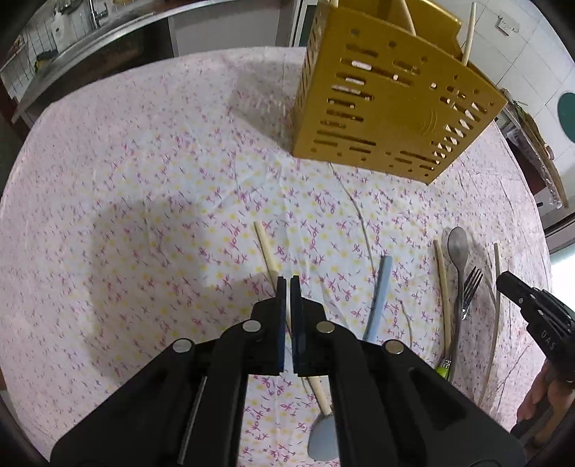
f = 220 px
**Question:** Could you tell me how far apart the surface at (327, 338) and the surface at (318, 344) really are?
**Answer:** 0.5cm

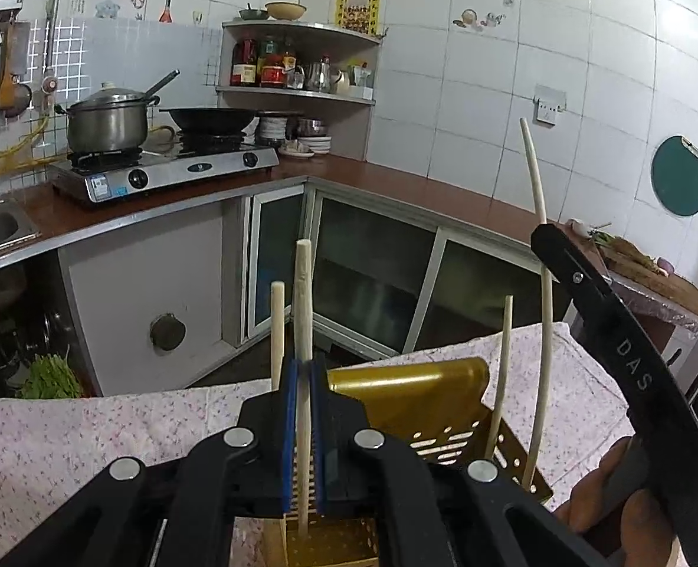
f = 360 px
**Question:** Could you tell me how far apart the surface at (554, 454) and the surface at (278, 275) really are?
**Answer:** 119.9cm

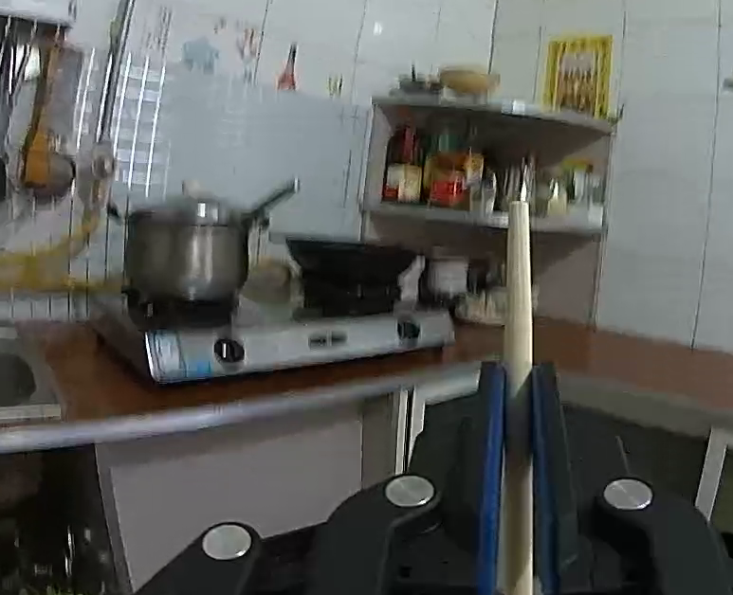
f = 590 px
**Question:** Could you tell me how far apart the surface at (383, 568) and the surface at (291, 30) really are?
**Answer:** 160.2cm

